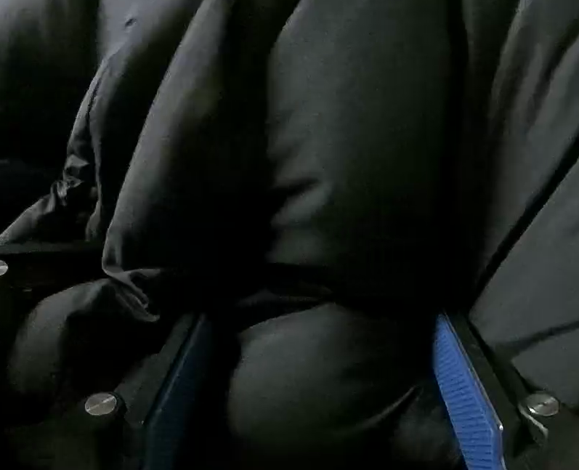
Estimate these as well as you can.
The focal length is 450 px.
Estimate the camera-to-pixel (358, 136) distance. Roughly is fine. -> 0.10 meters
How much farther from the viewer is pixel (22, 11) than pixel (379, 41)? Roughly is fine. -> 0.05 meters
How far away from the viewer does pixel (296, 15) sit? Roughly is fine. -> 0.10 meters
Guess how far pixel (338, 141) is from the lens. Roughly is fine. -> 0.10 meters
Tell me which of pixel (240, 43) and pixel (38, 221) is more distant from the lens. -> pixel (38, 221)
